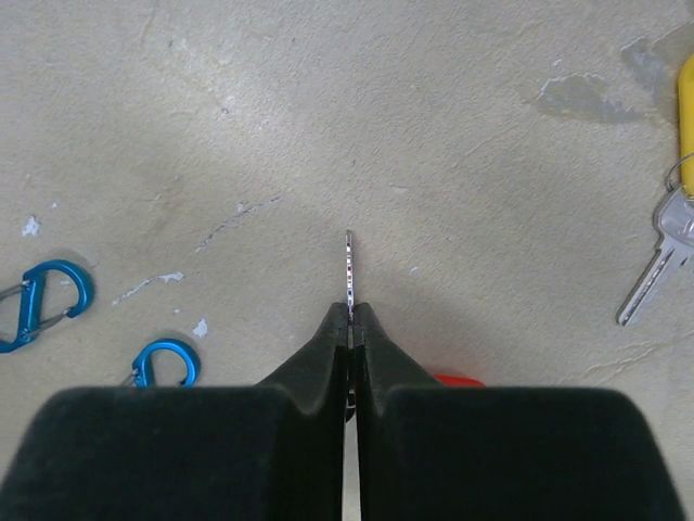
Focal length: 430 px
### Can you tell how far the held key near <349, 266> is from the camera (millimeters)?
150 millimeters

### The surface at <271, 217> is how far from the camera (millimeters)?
148 millimeters

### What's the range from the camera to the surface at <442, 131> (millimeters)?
139 millimeters

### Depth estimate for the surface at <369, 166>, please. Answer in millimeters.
143 millimeters

